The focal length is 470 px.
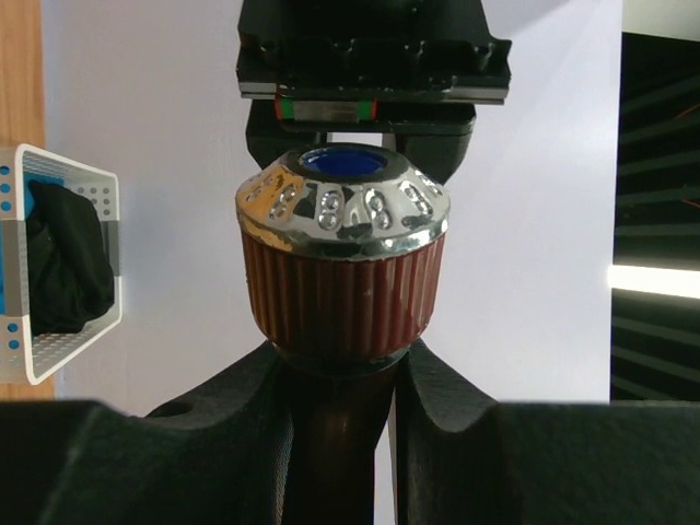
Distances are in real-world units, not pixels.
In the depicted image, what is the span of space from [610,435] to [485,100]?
12.7 cm

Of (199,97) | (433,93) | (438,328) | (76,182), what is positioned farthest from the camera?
(438,328)

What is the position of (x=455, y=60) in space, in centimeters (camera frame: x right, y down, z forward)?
(3.1, -5.9, 13.6)

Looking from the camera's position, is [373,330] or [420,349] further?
[420,349]

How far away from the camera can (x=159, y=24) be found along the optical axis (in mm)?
681

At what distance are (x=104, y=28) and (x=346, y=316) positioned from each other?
0.759 m

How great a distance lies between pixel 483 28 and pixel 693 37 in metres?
2.218

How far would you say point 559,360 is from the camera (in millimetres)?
837

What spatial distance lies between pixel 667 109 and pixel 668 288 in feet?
2.610

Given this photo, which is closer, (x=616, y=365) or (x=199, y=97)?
(x=199, y=97)

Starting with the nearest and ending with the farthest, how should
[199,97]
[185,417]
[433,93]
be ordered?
[185,417] → [433,93] → [199,97]

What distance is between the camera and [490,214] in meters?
0.793

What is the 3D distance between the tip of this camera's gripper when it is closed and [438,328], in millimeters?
662

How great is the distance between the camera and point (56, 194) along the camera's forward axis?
0.544 meters

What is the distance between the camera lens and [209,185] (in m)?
0.711

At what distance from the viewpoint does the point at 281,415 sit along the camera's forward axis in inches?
3.64

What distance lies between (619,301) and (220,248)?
2.227 metres

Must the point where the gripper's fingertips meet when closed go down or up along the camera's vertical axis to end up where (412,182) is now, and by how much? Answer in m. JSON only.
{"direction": "up", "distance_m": 0.033}

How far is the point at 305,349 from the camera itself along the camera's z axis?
0.086 meters

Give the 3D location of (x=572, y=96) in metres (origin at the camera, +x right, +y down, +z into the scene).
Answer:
(0.393, -0.292, 0.808)

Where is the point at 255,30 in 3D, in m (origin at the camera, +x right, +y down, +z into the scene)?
(-0.027, -0.067, 0.136)

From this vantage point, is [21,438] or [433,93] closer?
[21,438]

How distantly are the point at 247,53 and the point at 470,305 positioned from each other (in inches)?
28.08

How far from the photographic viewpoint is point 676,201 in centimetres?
198.3

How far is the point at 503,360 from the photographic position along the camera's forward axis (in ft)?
2.676

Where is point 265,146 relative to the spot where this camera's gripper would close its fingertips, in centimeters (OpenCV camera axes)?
(-2.7, -5.6, 0.4)

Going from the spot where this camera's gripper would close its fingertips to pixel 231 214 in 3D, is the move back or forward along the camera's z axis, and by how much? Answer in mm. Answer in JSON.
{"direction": "forward", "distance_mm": 571}
